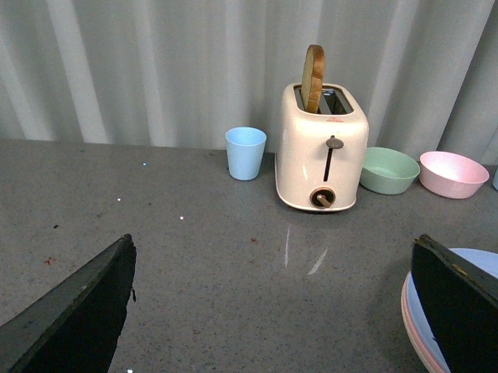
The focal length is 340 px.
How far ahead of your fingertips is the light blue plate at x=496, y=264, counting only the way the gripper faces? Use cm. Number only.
22.3
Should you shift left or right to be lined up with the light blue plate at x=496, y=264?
right
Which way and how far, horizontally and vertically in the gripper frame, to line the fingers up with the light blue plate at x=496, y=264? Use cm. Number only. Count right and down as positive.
[30.6, 22.9]
